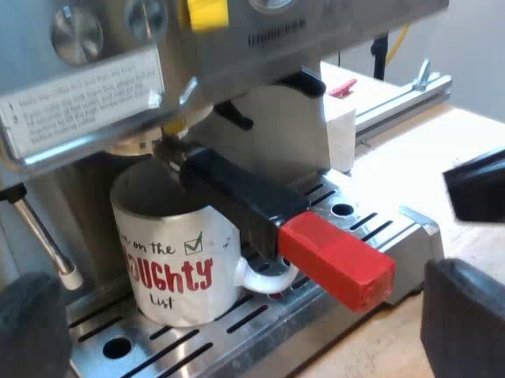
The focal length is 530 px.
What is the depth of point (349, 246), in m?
0.211
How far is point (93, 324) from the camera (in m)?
0.367
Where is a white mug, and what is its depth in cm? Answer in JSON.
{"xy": [190, 270], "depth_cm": 33.3}
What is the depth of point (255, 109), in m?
0.419
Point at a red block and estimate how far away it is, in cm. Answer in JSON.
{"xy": [345, 266], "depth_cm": 20.3}
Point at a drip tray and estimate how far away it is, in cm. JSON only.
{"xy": [270, 333], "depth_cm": 35.4}
